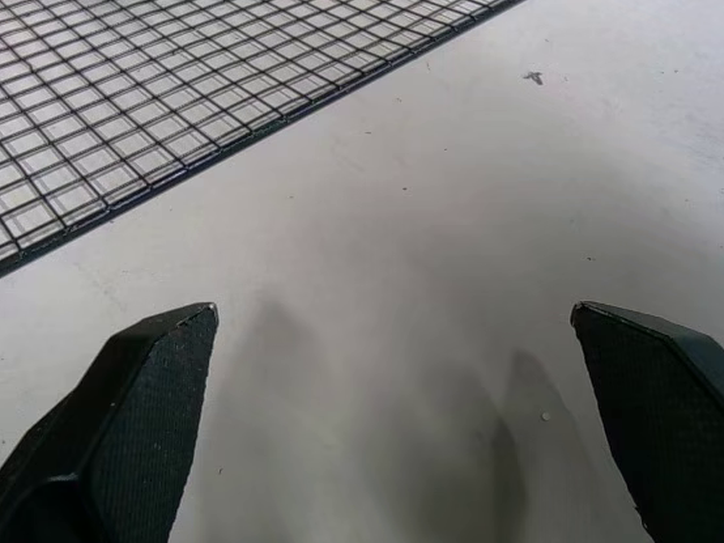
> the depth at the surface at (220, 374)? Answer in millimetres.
117mm.
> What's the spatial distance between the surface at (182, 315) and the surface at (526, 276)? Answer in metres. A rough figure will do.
0.09m.
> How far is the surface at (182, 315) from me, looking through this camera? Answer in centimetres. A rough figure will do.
9cm.
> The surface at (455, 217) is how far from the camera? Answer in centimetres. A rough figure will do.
15cm.
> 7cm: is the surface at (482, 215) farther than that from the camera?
Yep.
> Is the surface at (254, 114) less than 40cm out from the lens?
Yep.
